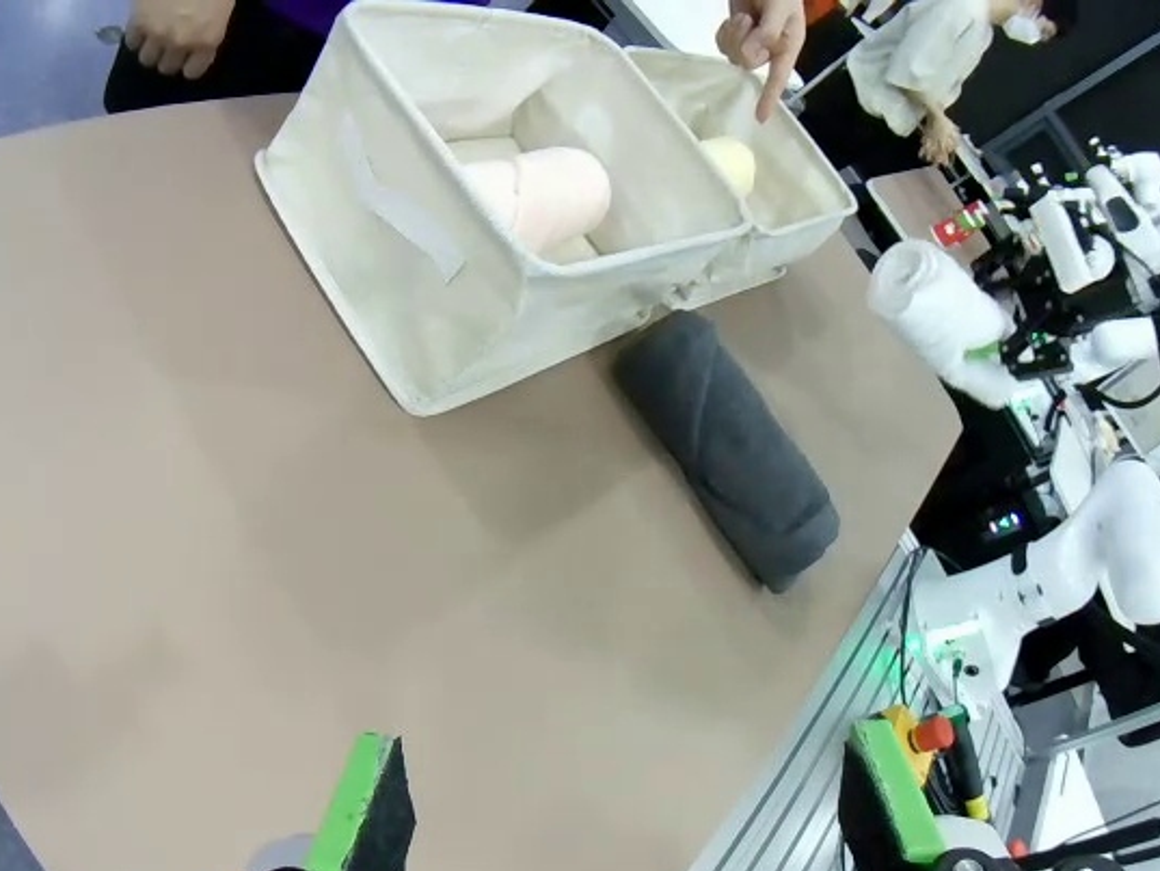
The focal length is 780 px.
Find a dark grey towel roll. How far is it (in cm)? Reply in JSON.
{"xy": [690, 390], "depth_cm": 54.6}
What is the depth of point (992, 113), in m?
3.541
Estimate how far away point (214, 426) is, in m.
0.360
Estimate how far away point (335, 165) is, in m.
0.403
